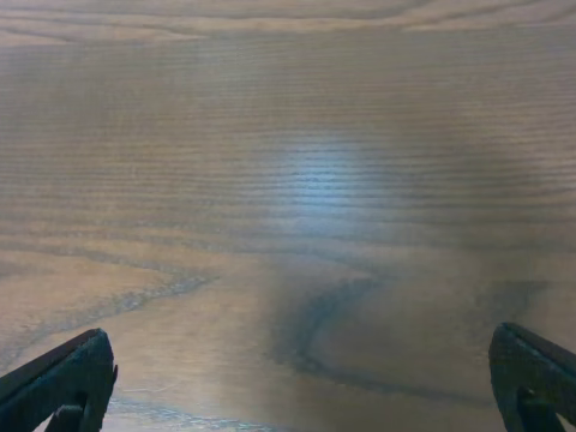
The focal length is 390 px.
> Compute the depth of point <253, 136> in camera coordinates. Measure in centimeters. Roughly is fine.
I'd say 23 centimeters.
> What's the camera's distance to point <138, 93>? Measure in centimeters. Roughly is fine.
Maybe 26 centimeters.
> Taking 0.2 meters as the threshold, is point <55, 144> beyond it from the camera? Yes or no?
Yes
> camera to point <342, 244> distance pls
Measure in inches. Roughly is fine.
Depth: 8 inches.
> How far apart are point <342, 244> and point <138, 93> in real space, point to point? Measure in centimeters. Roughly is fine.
I get 17 centimeters.
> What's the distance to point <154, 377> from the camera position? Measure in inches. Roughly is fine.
I'd say 7 inches.
